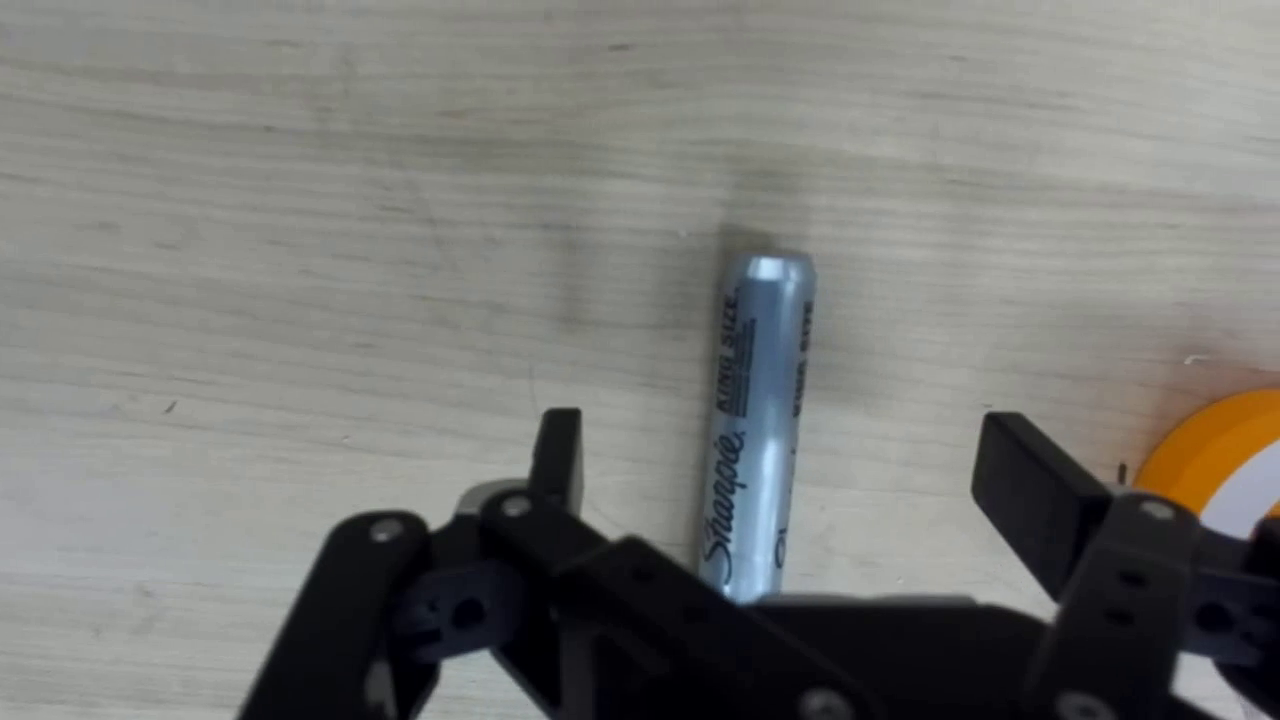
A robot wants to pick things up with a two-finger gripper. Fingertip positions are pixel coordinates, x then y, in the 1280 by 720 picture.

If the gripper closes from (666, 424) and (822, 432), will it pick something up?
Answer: Yes

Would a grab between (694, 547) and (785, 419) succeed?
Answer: No

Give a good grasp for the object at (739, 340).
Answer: [[661, 405], [829, 412]]

